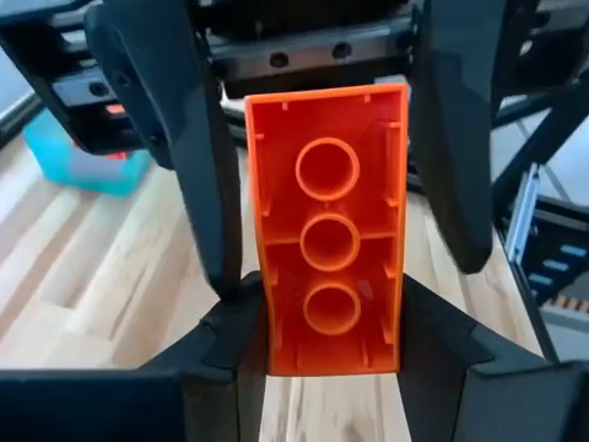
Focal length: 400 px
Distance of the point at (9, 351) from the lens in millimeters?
341
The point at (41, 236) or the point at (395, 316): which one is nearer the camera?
point at (395, 316)
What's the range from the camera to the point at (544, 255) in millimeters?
716
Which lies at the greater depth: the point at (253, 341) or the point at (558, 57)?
point at (558, 57)
